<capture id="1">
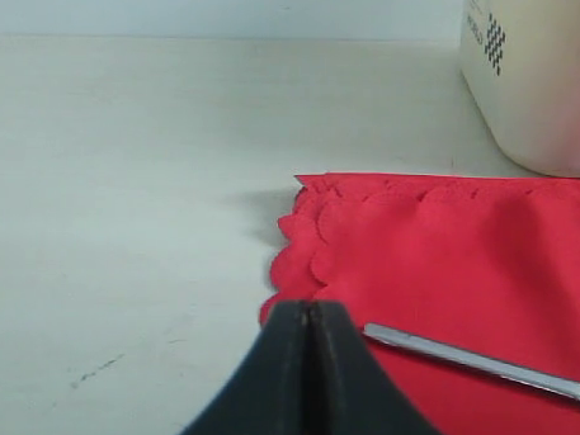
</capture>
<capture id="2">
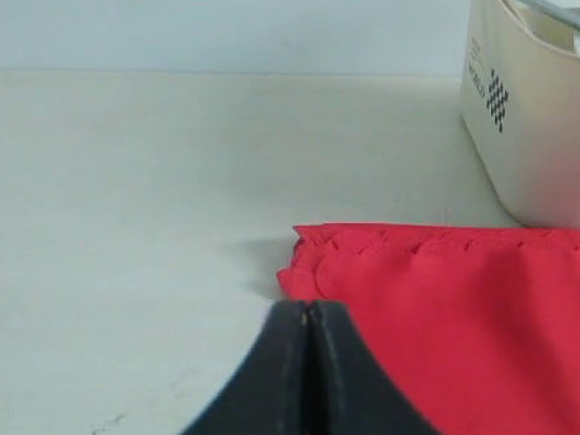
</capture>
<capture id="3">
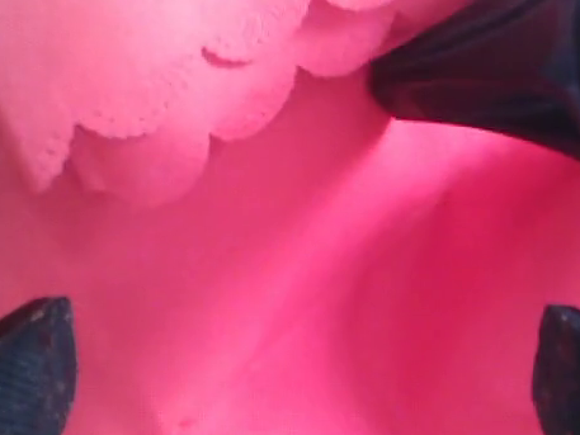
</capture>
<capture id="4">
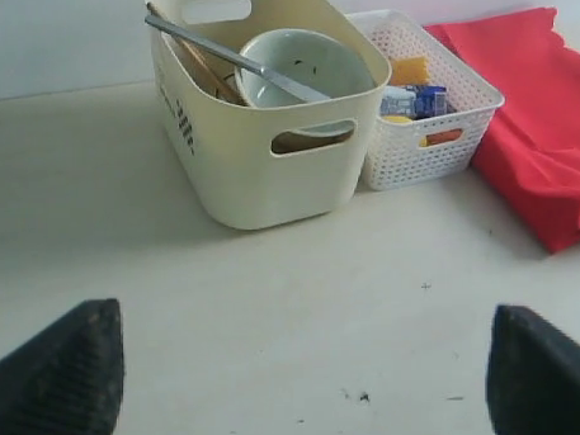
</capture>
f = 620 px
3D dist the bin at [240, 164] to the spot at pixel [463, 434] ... 25.8 centimetres
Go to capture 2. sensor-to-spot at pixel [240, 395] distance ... 8.4 centimetres
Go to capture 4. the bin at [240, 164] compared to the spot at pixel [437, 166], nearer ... the bin at [240, 164]
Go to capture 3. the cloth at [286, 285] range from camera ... 21.3 centimetres
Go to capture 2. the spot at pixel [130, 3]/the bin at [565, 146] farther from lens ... the spot at pixel [130, 3]
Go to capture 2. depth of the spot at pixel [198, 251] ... 44.7 centimetres
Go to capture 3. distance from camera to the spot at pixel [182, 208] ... 18.1 centimetres
